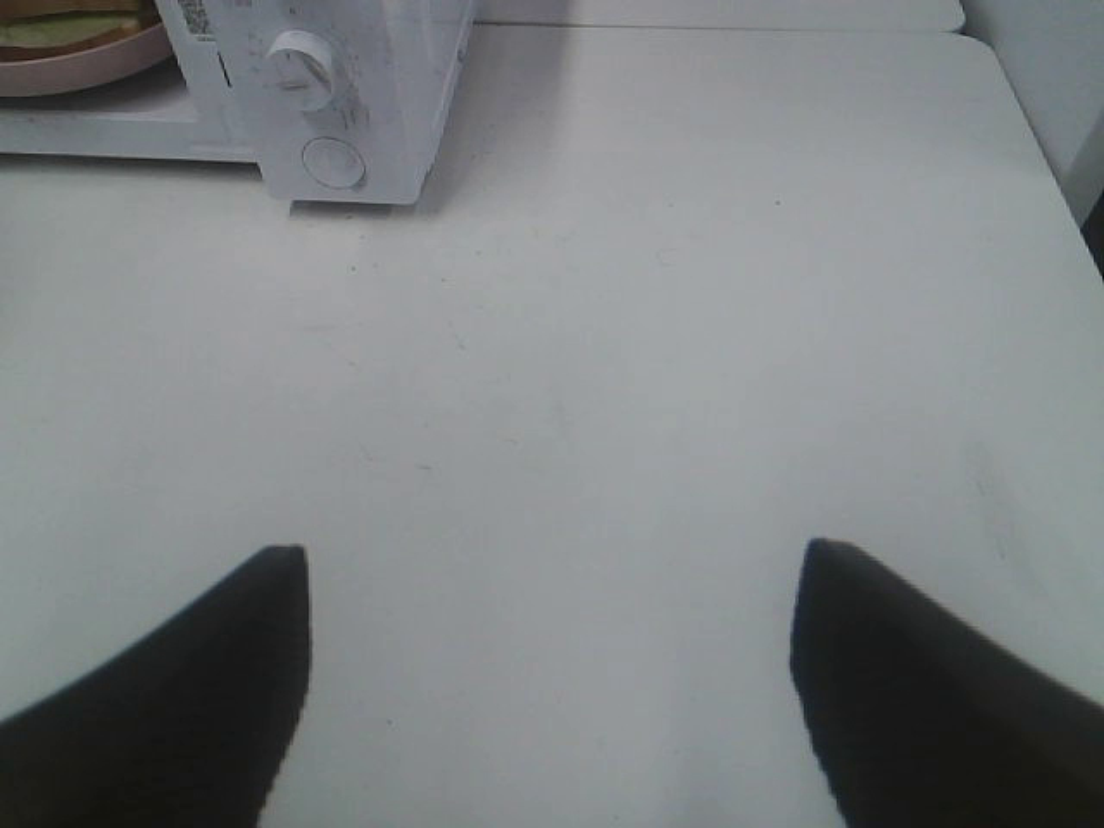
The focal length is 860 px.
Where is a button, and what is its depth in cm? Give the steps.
Position in the image: (332, 161)
Endpoints: (302, 163), (363, 163)
Size in pixels = 363 - 302 = 61 px
Physical size ≈ 3.6 cm
Depth = focal length × physical size / size in pixels = 860 × 3.6 / 61 = 50.8 cm
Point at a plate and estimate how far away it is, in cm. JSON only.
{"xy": [78, 66], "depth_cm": 51.7}
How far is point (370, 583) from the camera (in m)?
0.385
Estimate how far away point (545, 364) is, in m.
0.466
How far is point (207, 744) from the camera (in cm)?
8.7
